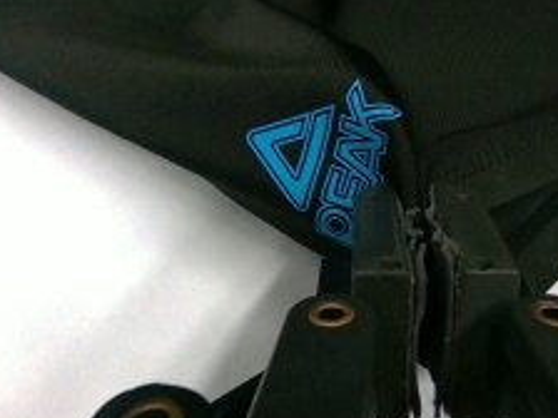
1. How far into the scene is the spot at pixel (257, 252), counting from the camera?
13.5 centimeters.
2. Can you tell if the spot at pixel (272, 381) is closer to the camera than the spot at pixel (163, 78)? Yes or no?
Yes.
3. Find a small blue triangle logo and give the pixel. Answer "missing" if you can't see it.
(302, 182)
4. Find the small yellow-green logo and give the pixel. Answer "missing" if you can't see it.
missing
